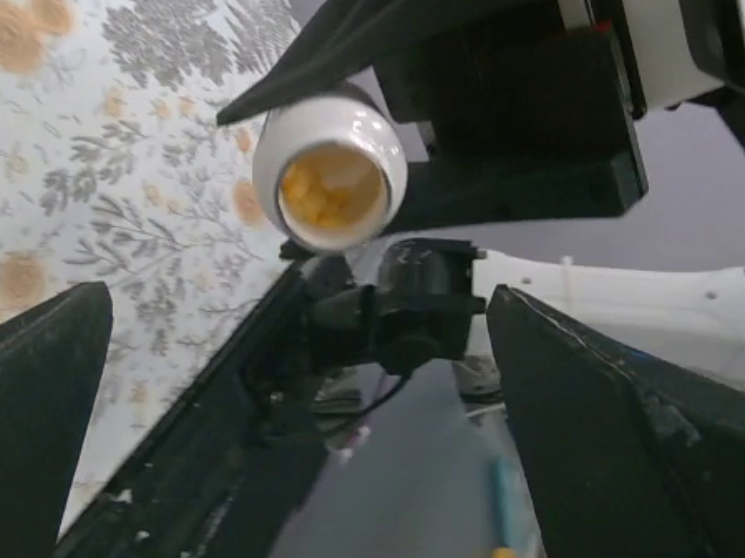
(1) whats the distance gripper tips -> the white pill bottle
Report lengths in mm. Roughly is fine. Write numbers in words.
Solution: Fifty-three millimetres
